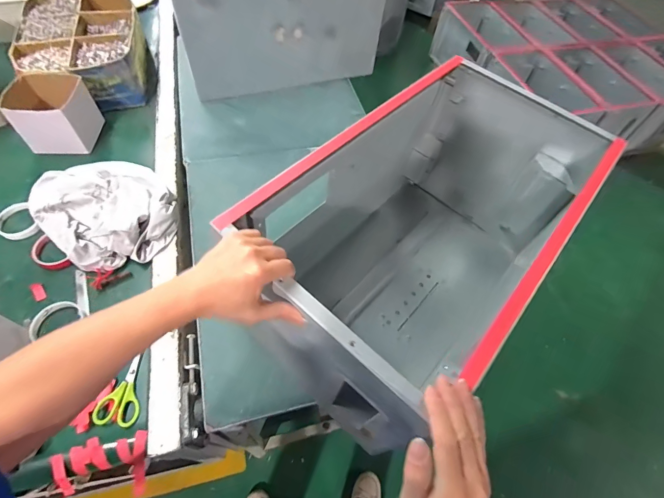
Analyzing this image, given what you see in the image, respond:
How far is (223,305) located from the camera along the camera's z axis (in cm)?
31.4

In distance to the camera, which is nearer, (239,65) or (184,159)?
(184,159)

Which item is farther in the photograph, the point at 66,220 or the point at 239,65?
the point at 239,65

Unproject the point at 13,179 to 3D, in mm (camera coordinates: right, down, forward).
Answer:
(-723, -159, 807)

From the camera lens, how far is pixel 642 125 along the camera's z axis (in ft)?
5.927

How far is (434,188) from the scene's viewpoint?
869mm

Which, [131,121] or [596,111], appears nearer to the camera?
[131,121]

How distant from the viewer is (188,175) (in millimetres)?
825

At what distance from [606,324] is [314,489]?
1.452m

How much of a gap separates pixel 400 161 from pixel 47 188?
725 mm

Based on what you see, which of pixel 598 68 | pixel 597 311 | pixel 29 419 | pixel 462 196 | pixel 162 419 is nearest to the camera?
pixel 29 419

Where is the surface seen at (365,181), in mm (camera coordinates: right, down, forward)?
(59, -119, 620)

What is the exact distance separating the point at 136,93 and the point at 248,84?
28.9cm

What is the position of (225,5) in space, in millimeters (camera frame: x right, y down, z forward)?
(-249, -570, 832)

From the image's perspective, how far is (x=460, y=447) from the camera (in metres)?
0.274

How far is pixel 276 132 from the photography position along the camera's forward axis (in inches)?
37.52

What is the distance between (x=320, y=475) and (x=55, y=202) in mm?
1059

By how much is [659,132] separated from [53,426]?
2.652 metres

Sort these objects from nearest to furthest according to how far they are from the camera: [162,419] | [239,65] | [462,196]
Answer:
[162,419] → [462,196] → [239,65]

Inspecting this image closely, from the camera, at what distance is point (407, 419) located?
33.1cm

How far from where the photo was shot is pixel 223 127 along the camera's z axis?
0.933 m

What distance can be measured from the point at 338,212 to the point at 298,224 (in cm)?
10.4

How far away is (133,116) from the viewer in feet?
3.027
